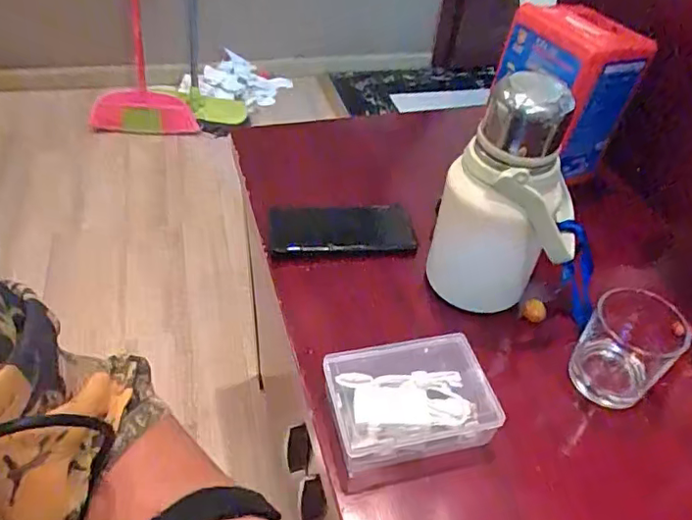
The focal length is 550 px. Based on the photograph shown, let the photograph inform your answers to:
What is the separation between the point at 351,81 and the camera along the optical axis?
2.267 metres

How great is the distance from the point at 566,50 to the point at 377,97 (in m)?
1.648

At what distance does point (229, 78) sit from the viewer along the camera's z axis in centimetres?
190.4

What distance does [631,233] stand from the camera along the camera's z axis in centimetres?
79.4

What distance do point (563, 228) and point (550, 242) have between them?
3.2cm

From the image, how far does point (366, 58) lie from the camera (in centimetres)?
217.9

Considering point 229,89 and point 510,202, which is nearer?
point 510,202

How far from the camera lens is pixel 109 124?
1730mm

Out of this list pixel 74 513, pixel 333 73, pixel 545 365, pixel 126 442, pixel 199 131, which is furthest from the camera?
pixel 333 73

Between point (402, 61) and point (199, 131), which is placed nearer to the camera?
point (199, 131)

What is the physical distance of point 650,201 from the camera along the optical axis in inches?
30.49

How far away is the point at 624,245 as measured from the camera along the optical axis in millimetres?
803

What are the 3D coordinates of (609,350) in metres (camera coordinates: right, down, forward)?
(0.248, 0.085, 0.521)

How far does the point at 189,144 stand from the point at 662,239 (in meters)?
1.467

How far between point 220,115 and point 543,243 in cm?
145.5

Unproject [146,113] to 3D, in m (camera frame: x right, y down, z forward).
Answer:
(-0.602, -0.442, 1.669)

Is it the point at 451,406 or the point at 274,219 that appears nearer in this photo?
the point at 451,406

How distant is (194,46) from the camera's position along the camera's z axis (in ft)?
5.284

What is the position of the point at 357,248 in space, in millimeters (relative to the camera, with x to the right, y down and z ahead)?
(13, -13, 626)

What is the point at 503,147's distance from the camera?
0.479 meters

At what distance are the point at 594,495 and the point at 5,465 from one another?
0.577 metres

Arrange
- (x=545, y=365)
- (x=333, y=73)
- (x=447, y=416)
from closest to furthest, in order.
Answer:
(x=447, y=416), (x=545, y=365), (x=333, y=73)

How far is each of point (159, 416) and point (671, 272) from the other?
782 mm
